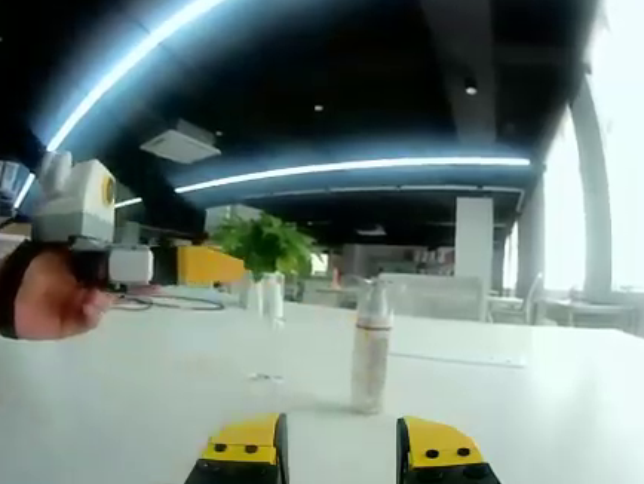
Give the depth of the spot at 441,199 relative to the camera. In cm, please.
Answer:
520.1 cm
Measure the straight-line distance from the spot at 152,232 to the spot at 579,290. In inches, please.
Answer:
247.6 in
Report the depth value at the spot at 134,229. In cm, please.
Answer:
517.3 cm
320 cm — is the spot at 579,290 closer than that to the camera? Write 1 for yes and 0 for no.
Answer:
1
